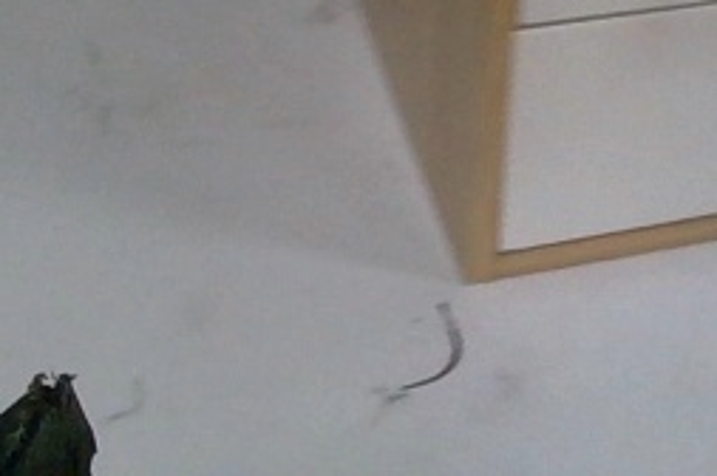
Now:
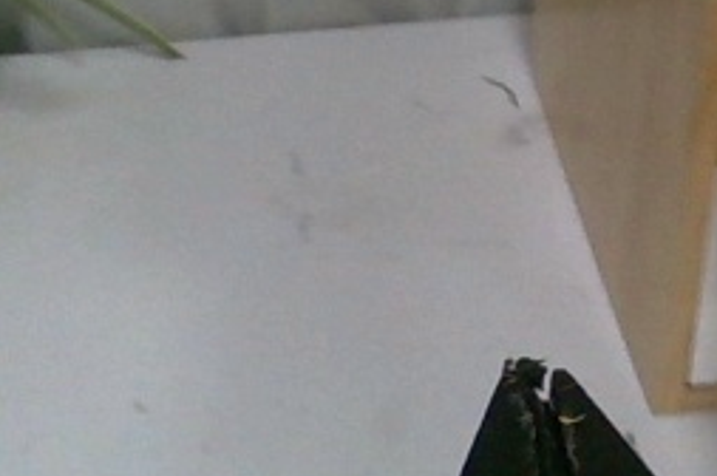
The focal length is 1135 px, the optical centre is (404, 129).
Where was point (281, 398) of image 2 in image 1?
[84, 296]
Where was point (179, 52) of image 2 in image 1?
out of view
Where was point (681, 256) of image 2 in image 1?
[484, 123]
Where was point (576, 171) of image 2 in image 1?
[385, 45]
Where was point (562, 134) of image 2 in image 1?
[370, 9]
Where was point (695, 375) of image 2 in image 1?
[506, 241]
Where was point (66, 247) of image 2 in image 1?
out of view
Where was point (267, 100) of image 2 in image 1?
out of view
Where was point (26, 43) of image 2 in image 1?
out of view
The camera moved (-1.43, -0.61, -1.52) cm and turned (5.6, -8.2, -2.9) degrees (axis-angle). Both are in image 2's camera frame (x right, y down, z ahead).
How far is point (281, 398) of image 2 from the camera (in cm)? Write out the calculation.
In image 1: (84, 296)
Lens distortion: small
Corrected for the turn = (84, 296) rotated by (-5.6, 8.2, 2.9) degrees = (239, 392)
Disparity in x = 239 - 281 = -42 px
Pixels from centre = 239 - 404 = -165 px
Depth = (focal length * move right - pixels from centre * move ahead) / disparity = (1135 * (-1.43) - (-165) * (-1.52)) / (-42) = (-1623.05 - 250.8) / (-42) = -1873.85 / (-42) = 44.6 cm
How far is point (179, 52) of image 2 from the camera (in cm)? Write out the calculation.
In image 1: out of view, so can't triangulate
Depth ≈ 65.5 cm
